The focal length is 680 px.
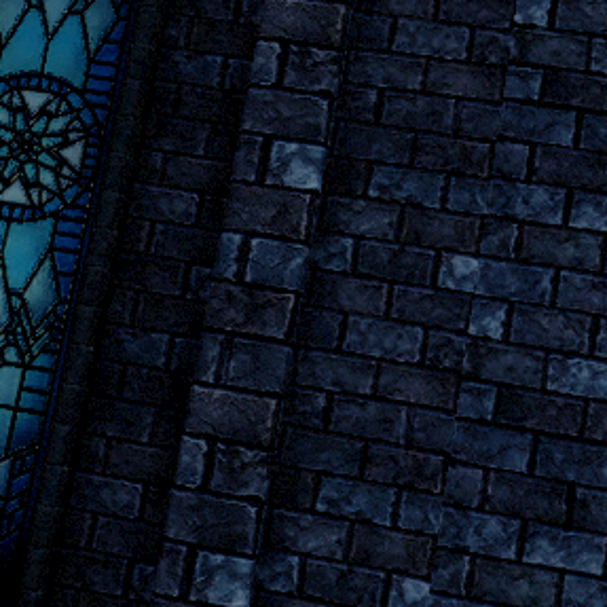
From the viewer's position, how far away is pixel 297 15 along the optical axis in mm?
3432

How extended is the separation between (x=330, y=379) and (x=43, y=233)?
1834mm

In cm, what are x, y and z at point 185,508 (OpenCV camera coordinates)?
(-54, 94, 296)

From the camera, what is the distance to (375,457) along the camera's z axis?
310cm

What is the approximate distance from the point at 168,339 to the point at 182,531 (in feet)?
3.16

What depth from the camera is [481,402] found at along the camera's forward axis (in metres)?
3.16

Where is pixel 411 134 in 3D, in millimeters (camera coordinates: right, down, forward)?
(500, -798, 3403)

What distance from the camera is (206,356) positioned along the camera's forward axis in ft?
10.2

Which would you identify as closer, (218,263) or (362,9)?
(218,263)

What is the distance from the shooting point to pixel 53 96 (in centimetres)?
387

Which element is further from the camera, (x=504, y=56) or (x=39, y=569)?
(x=504, y=56)

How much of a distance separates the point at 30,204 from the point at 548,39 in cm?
281

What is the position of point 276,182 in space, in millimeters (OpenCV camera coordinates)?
(-146, -557, 3265)

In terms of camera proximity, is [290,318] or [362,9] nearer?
[290,318]

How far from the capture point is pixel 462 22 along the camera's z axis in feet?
11.5

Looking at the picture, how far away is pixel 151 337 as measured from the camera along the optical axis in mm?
3378

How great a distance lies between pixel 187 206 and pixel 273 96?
2.27 ft

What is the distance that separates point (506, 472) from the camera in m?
3.10

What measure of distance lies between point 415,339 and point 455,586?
112 centimetres

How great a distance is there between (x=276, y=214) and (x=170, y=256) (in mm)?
624

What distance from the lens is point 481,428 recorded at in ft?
10.3
